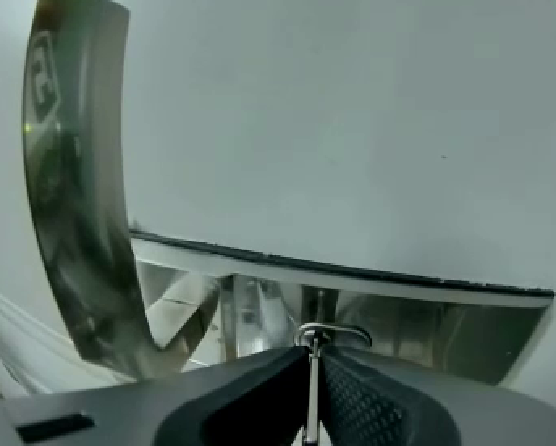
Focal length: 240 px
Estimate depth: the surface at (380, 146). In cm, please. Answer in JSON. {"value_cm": 9.1}
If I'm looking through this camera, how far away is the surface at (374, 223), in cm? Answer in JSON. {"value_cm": 10.1}
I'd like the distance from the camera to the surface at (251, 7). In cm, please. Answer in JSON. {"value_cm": 8.6}
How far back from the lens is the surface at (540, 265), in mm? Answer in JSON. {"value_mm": 85}
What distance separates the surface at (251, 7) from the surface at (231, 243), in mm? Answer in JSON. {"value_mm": 107}
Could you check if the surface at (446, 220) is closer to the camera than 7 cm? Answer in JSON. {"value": false}
